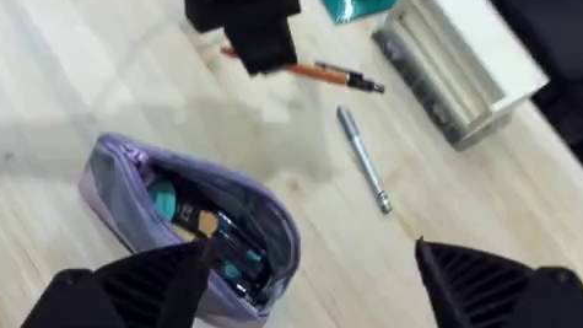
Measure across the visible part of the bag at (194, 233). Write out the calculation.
Actual size ≈ 22.5 cm
Edge pixels: (82, 177), (289, 280)
Apparent size = √((289 - 82)² + (280 - 177)²) = 231 px
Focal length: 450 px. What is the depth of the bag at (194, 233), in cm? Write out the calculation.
Depth = focal length × actual size / apparent size = 450 × 22.5 / 231 = 43.8 cm
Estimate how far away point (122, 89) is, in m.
0.484
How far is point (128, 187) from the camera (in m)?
0.364
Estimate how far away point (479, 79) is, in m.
0.542
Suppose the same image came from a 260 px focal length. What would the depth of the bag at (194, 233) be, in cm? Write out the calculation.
Depth = focal length × actual size / apparent size = 260 × 22.5 / 231 = 25.3 cm
